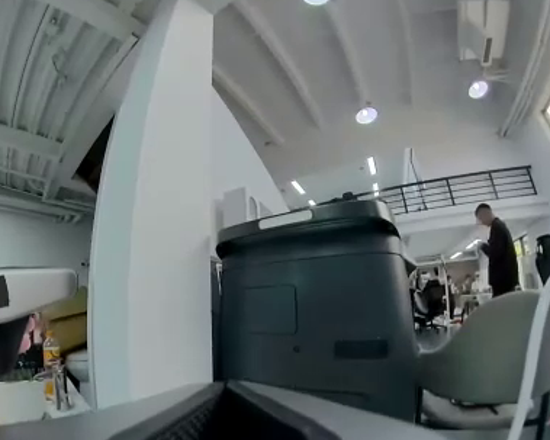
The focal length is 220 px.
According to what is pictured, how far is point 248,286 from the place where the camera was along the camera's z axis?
554 millimetres

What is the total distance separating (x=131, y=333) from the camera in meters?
0.305

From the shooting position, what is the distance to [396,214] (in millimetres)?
5051

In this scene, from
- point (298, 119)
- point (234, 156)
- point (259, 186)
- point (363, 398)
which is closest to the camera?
point (363, 398)

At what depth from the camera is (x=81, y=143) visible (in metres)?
1.627

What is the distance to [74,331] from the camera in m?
0.948

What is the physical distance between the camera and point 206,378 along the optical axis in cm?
43.1

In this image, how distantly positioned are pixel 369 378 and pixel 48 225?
435.5 centimetres

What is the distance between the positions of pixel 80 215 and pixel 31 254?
1.033m

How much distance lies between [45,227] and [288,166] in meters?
5.622

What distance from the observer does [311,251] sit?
0.523m

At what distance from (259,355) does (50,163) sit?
10.778 ft

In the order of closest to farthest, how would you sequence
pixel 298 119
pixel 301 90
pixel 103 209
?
1. pixel 103 209
2. pixel 301 90
3. pixel 298 119

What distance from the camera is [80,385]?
2.554 ft

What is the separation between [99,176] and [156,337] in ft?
9.219

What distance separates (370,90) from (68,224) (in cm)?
654.0

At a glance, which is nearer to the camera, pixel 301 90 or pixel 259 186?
pixel 259 186

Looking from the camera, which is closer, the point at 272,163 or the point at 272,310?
the point at 272,310

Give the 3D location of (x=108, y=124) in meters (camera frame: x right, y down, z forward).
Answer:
(-1.424, -0.958, 1.622)

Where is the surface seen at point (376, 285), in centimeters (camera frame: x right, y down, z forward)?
(22.7, 13.3, 46.3)

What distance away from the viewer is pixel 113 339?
320mm

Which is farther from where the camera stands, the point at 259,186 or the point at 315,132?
the point at 315,132

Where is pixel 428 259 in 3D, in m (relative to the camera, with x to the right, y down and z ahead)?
(3.688, 0.745, 4.875)
